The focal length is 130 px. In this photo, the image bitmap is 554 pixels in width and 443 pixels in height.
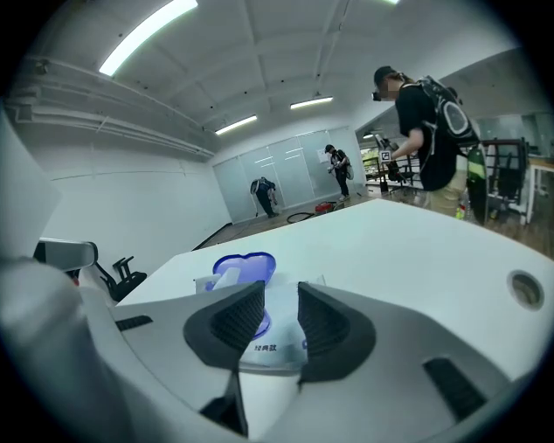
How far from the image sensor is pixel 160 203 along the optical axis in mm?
2269

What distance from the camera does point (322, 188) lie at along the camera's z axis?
4.258 meters

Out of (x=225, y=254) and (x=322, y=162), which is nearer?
(x=225, y=254)

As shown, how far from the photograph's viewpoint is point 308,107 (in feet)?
11.514

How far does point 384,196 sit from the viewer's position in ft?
8.481

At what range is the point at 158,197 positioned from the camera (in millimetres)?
2241

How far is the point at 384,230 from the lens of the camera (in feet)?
0.788

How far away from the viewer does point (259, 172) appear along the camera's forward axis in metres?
4.261

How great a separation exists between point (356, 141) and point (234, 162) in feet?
14.001

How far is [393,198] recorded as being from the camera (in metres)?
2.232

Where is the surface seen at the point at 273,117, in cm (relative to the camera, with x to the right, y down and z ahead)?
(-11.4, -345.4, 370.5)

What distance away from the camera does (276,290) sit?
0.150 metres

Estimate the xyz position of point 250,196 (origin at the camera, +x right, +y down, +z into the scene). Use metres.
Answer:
(-0.930, -0.883, 4.509)

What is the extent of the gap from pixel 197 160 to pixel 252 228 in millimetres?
2960

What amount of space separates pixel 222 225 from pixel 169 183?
83.81 inches

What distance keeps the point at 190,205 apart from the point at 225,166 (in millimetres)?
1985

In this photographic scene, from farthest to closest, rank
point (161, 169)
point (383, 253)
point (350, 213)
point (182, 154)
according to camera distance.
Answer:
point (182, 154), point (161, 169), point (350, 213), point (383, 253)

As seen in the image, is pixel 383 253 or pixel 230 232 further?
pixel 230 232

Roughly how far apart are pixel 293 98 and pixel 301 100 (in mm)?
384

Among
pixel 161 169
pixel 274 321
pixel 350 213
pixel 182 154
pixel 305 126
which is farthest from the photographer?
pixel 305 126

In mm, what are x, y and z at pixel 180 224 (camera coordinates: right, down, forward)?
(-2250, 90, 2699)

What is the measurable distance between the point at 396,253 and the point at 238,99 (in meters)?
4.399
